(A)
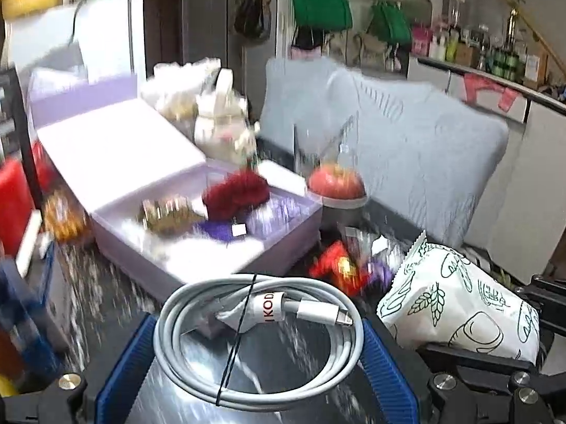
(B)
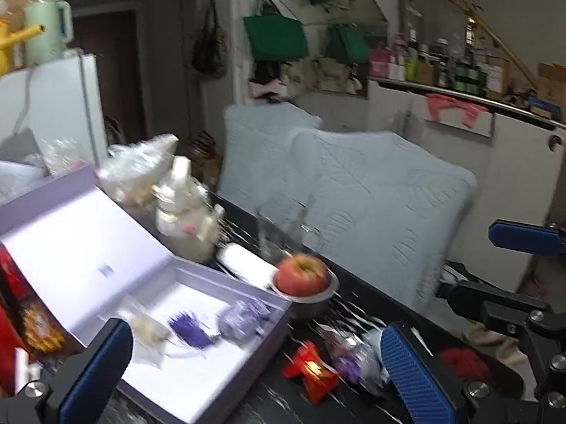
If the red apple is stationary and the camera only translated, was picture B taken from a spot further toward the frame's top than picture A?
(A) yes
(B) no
(A)
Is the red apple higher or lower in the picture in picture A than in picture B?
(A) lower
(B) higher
(B)
